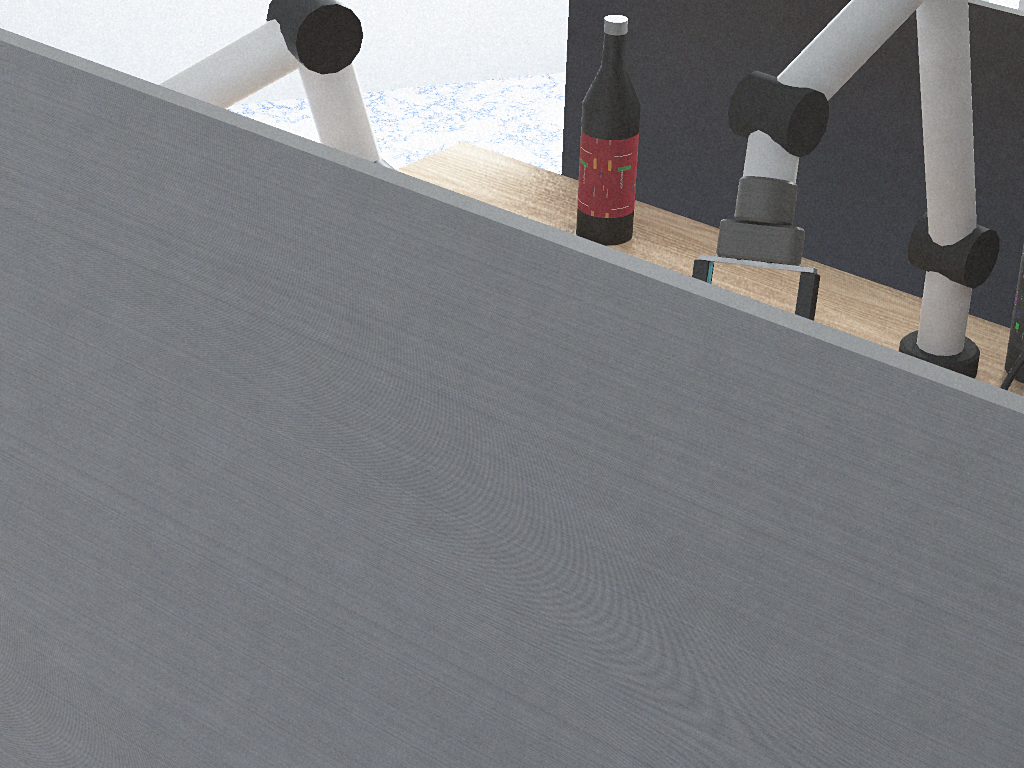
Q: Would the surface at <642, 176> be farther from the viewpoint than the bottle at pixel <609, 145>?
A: yes
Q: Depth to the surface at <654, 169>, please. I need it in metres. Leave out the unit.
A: 3.32
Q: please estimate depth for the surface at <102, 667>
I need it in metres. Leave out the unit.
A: 2.09
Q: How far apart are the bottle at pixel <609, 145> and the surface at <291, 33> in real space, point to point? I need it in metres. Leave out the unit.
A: 0.57
